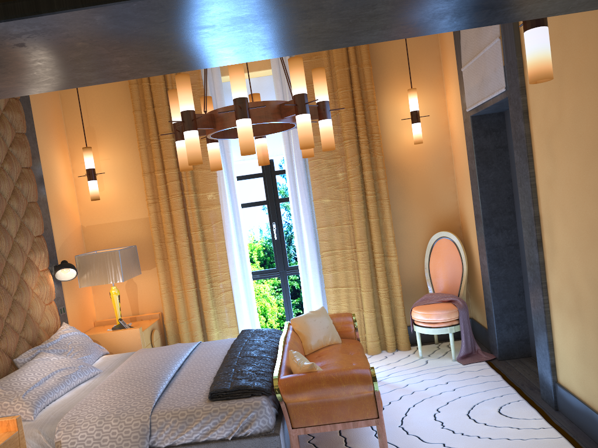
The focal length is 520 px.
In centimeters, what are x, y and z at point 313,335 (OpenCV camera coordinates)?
(12, 83, 427)

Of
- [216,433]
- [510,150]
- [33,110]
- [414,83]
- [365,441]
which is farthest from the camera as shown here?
[414,83]

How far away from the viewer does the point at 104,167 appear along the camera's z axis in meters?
5.37

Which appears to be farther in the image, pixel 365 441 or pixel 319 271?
pixel 319 271

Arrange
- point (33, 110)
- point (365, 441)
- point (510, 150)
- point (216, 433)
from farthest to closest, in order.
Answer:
point (33, 110) > point (510, 150) > point (365, 441) > point (216, 433)

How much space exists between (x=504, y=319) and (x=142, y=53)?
13.3ft

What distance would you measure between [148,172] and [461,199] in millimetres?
3143

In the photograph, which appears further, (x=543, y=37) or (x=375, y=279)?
(x=375, y=279)

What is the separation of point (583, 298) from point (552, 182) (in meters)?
0.72

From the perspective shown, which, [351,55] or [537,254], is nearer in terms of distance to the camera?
[537,254]

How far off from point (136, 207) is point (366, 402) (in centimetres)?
335

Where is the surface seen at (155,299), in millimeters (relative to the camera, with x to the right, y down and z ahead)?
(-1516, 682, 5451)

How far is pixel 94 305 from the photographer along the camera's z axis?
5.47 metres

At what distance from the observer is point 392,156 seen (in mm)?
5278

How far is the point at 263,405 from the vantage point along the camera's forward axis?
302cm

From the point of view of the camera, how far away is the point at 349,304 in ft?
17.3

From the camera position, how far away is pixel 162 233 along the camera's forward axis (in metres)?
5.25

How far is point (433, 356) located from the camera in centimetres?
491

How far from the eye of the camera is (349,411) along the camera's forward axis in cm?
312

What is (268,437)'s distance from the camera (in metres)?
2.97

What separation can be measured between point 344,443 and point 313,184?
2567 mm

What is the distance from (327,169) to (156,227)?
181 centimetres

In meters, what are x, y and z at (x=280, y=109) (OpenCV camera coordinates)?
(-0.12, -0.77, 3.18)
